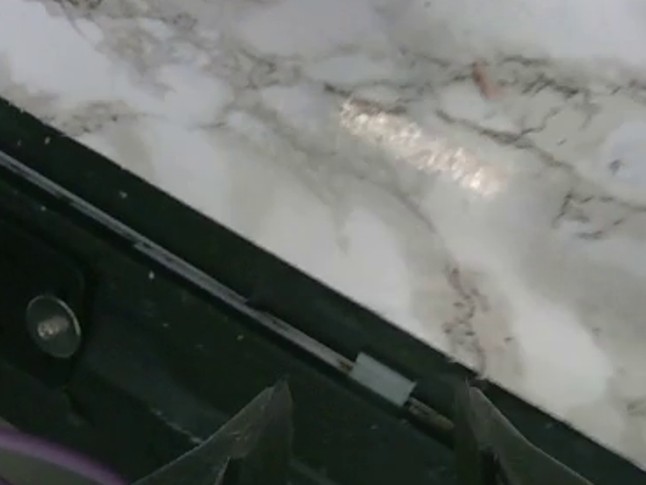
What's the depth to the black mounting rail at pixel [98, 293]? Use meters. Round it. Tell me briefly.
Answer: Around 0.32 meters.
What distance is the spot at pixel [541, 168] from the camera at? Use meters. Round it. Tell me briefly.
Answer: It's about 0.22 meters away.
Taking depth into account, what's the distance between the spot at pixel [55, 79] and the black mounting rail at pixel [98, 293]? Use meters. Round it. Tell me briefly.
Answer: approx 0.09 meters
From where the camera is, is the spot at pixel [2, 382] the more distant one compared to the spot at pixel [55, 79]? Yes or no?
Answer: yes
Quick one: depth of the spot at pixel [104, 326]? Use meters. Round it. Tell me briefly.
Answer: 0.32 meters or so.
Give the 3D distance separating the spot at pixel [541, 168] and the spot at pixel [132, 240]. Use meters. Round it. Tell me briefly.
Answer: They're about 0.18 meters apart.
